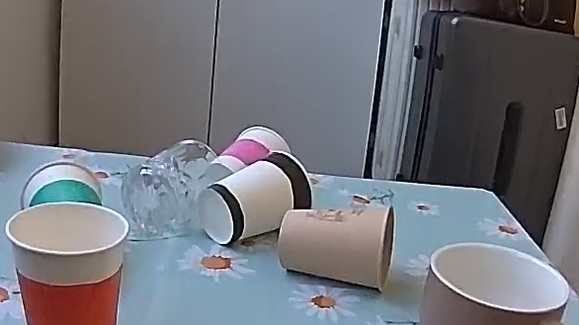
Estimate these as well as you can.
<question>A card covers exactly one half of the image, right or left. Which half must it be if the orange-banded cup located at (x=70, y=242) is hidden? Return JSON.</question>
<answer>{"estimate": "left"}</answer>
<question>Scanning the image left to right, which of the beige cup located at (x=322, y=242) or the orange-banded cup located at (x=70, y=242) would the arm reach last? Return JSON.</question>
<answer>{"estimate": "the beige cup"}</answer>
